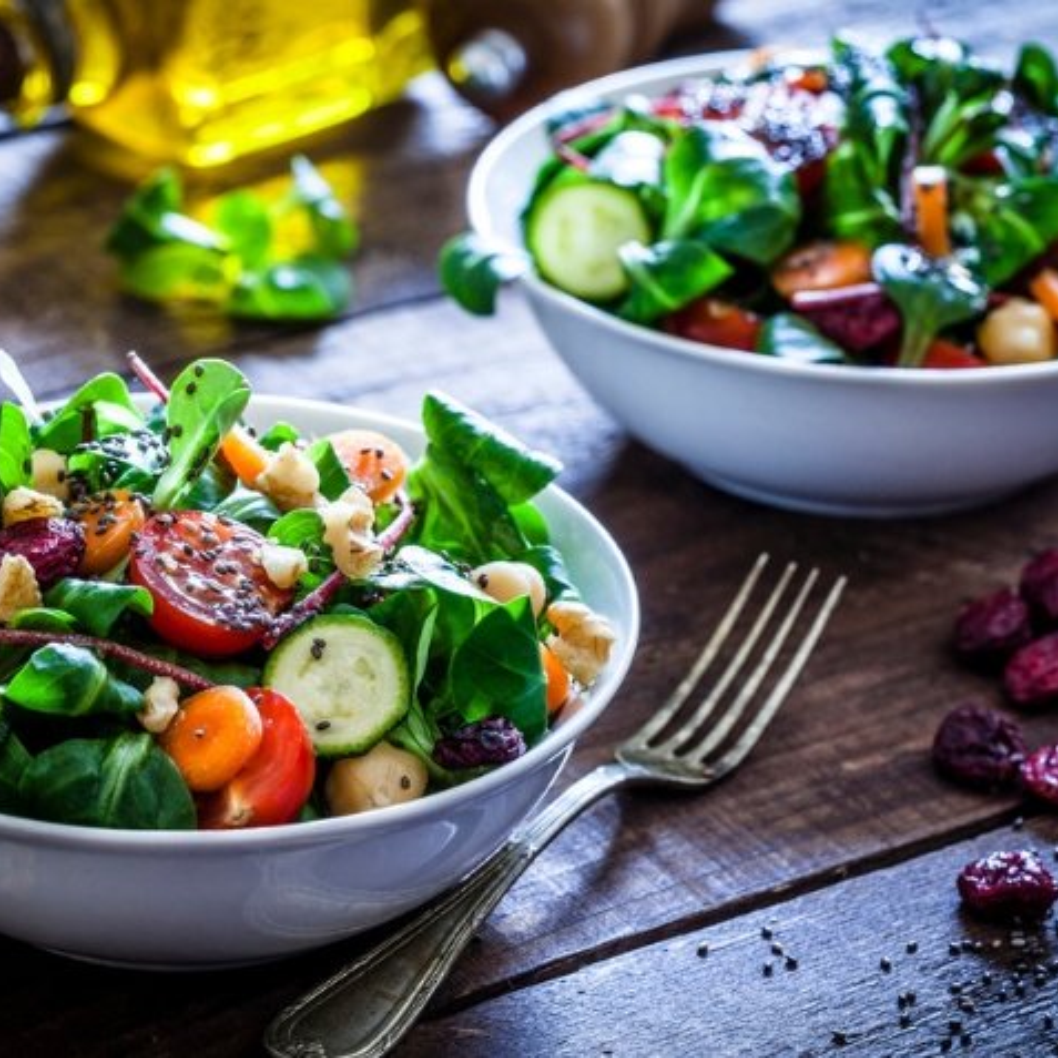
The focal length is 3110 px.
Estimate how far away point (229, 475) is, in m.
0.533
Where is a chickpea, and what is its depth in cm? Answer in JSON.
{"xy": [375, 779], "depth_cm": 48.2}
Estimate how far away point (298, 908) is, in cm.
47.9
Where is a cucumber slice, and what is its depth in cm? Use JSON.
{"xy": [342, 682], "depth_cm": 48.8}
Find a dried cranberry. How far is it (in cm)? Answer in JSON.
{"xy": [32, 546], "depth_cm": 49.3}
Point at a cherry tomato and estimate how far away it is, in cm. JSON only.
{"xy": [205, 582], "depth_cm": 49.3}
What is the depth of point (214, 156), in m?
0.817
